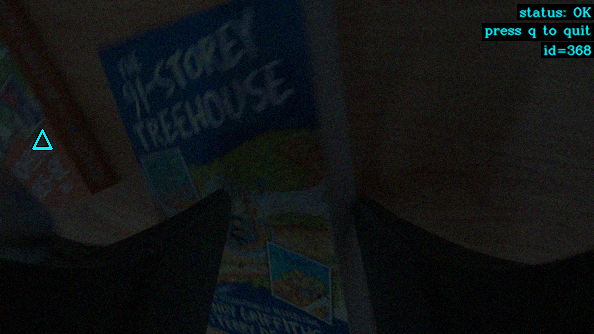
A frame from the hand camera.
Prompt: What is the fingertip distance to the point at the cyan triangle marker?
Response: 21 cm.

